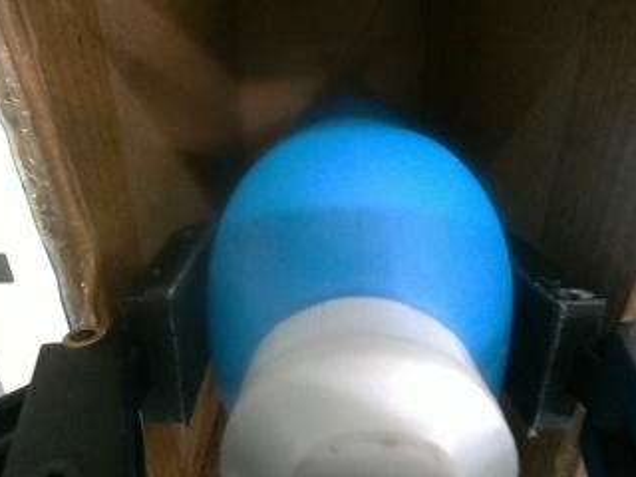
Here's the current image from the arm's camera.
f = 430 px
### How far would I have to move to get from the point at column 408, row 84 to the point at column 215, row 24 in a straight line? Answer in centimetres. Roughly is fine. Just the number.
9

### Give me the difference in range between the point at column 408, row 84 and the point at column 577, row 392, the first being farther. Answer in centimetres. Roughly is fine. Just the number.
13

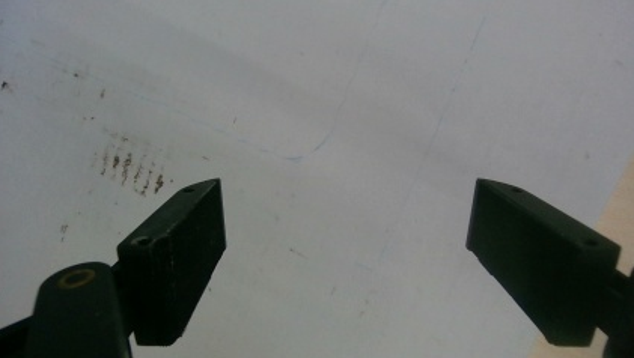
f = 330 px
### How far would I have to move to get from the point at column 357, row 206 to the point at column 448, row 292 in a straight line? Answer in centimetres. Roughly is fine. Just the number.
9

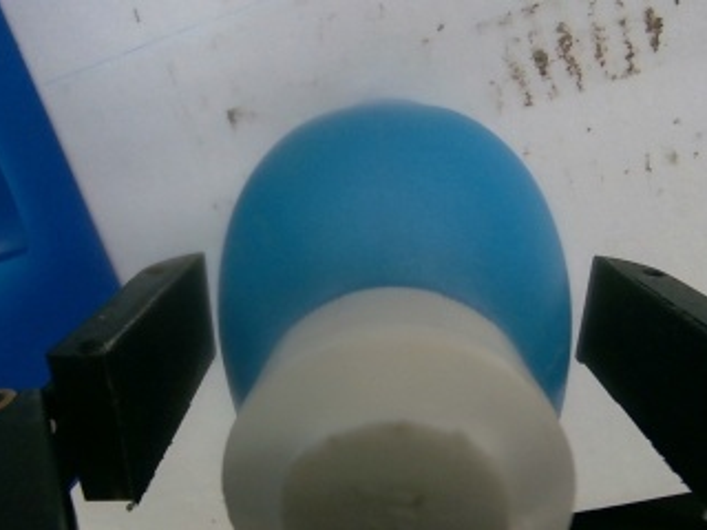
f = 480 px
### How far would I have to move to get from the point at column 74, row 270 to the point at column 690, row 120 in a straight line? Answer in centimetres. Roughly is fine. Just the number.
28

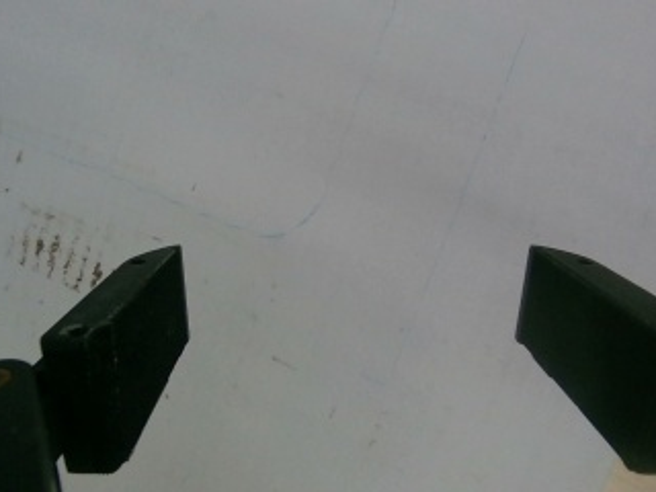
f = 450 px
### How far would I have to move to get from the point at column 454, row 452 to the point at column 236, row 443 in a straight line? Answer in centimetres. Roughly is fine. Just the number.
12

